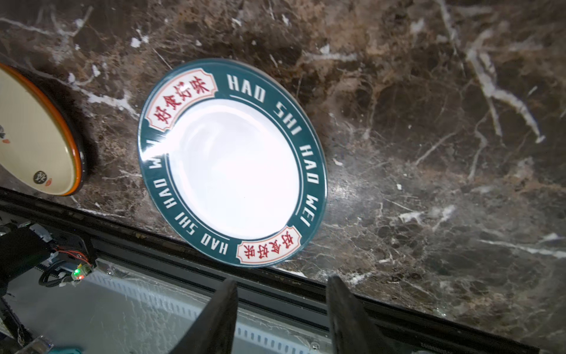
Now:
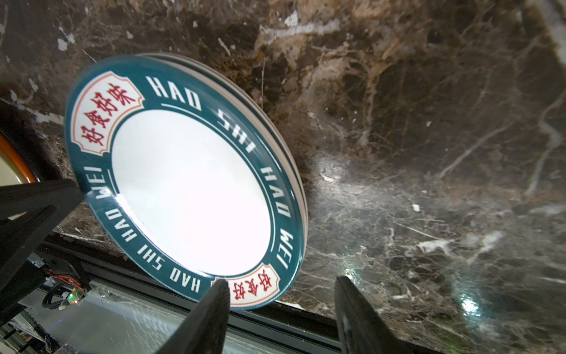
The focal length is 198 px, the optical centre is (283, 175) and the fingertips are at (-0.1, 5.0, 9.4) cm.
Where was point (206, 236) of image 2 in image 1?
[238, 204]
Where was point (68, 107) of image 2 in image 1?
[154, 91]
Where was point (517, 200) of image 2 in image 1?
[463, 182]
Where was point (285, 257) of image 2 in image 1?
[308, 217]
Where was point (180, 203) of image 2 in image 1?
[220, 175]
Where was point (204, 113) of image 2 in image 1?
[264, 104]
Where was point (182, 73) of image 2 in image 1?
[258, 75]
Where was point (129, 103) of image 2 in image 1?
[203, 92]
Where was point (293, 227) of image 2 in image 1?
[319, 191]
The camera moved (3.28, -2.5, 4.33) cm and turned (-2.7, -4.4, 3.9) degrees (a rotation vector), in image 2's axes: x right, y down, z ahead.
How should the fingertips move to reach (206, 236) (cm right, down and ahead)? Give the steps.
In image 1: (238, 204)
Lens distortion: small
With the camera's turn undone = (238, 204) rotated by (2.7, 4.4, -3.9) degrees = (256, 197)
Disparity in x = 256 − 206 = 50 px
Pixels from centre = 256 − 283 = -27 px
Depth = (focal length × move right − pixels from centre × move ahead) ÷ disparity = (198 × 3.28 − (-27) × 4.33) ÷ 50 = (649.44 − (-116.91)) ÷ 50 = 766.35 ÷ 50 = 15.3 cm
Right of the camera ≈ -5.9 cm
Down from the camera ≈ 4.4 cm
Offset = (right, down, depth) − fingertips = (-5.9, 4.4, 15.3) − (-0.1, 5.0, 9.4) = (-5.8, -0.6, 5.9) cm
Is that point where the fingertips would close? no
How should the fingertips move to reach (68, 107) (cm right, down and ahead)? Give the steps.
In image 1: (154, 91)
Lens distortion: small
With the camera's turn undone = (154, 91) rotated by (2.7, 4.4, -3.9) degrees = (167, 92)
Disparity in x = 167 − 68 = 99 px
Pixels from centre = 167 − 283 = -116 px
Depth = (focal length × move right − pixels from centre × move ahead) ÷ disparity = (198 × 3.28 − (-116) × 4.33) ÷ 99 = (649.44 − (-502.28)) ÷ 99 = 1151.72 ÷ 99 = 11.6 cm
Right of the camera ≈ -12.6 cm
Down from the camera ≈ -3.7 cm
Offset = (right, down, depth) − fingertips = (-12.6, -3.7, 11.6) − (-0.1, 5.0, 9.4) = (-12.5, -8.7, 2.2) cm
Is that point where the fingertips would close? no
